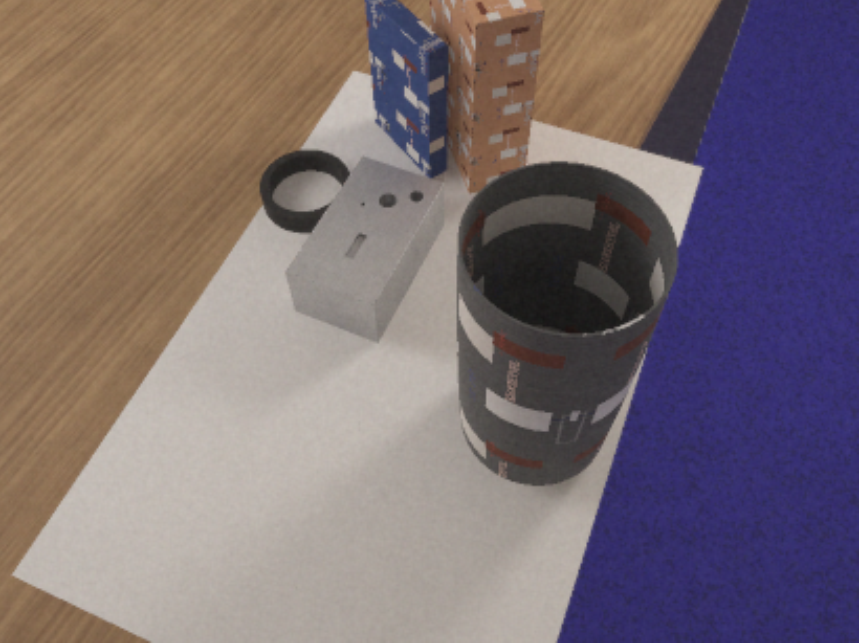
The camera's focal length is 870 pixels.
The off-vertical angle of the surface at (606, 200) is 0 deg.
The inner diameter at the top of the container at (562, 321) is 13.6 centimetres.
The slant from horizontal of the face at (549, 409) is 89 deg.
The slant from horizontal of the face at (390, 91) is 90 deg.
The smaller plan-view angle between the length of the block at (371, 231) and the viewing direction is 25 deg.
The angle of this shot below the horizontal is 58 deg.
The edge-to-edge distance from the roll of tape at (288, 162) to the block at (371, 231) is 1.0 centimetres.
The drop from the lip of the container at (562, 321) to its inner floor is 24.9 centimetres.
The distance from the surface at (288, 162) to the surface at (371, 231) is 16.5 centimetres.
